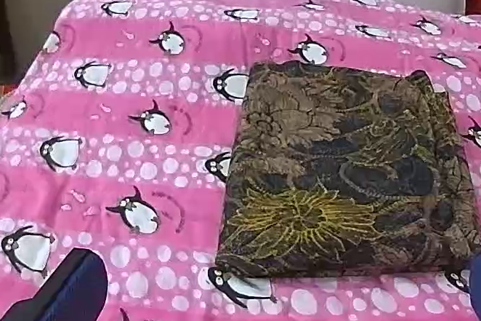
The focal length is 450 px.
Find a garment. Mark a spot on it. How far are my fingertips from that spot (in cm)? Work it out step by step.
Where the fingertips would meet: pixel (288, 240), depth ≈ 13.1 cm
Garment: pixel (347, 176), depth ≈ 37.9 cm
Ahead = object depth - fingertip depth = 37.9 - 13.1 = 24.8 cm
Right of the fingertips ≈ 5.0 cm
Down from the fingertips ≈ 1.0 cm
Distance = √(ahead² + right² + down²) = √(24.8² + 5.0² + 1.0²) = 25.3 cm
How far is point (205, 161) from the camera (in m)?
0.44
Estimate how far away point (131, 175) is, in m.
0.42
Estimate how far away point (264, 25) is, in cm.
60.0
